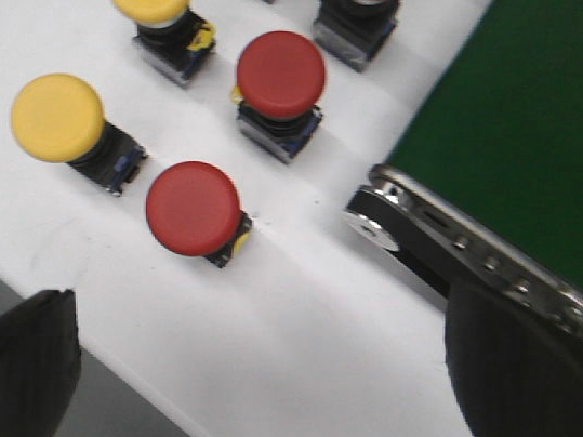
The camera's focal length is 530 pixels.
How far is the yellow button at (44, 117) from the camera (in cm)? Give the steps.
True span ≈ 3.7 cm
Edges: (11, 117), (104, 117)
Span in pixels = 104 - 11 = 93 px
Distance = focal length · true span / span in pixels = 530 · 3.7 / 93 = 21.1 cm
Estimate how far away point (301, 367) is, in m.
0.27
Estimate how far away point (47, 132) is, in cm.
21.5
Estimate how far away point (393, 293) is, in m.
0.28
